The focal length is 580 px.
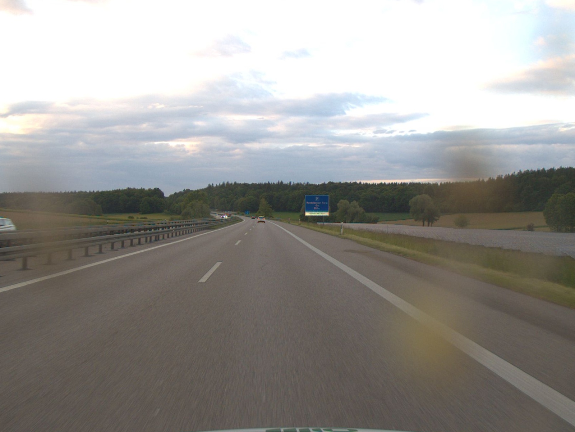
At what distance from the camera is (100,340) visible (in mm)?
7084

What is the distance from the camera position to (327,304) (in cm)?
1010

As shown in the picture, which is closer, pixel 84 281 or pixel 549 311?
pixel 549 311

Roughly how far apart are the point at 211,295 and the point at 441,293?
4592 millimetres

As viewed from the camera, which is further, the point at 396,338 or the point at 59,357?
the point at 396,338

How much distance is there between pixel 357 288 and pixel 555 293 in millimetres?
3849

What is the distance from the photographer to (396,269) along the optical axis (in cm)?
1690

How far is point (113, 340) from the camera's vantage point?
7.10 meters

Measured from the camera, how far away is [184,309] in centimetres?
950

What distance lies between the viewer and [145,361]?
604cm

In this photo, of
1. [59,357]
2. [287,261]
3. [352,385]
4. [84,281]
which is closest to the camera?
[352,385]

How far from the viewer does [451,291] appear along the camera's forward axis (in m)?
12.0

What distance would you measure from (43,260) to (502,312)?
16.7 m

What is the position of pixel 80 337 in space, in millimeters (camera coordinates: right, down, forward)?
(-2600, 1449, 7263)

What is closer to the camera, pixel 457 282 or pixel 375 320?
pixel 375 320

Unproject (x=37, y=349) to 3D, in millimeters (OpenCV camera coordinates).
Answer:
(-2860, 1449, 6610)

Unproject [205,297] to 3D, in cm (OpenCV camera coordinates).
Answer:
(-153, 145, 1078)

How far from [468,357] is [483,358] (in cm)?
16

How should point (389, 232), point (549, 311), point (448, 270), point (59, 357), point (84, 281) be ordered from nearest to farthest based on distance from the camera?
point (59, 357)
point (549, 311)
point (84, 281)
point (448, 270)
point (389, 232)

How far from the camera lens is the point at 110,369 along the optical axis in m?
5.83

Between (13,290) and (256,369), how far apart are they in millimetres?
7943

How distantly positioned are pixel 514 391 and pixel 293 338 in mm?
2869

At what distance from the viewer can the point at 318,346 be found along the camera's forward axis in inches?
268
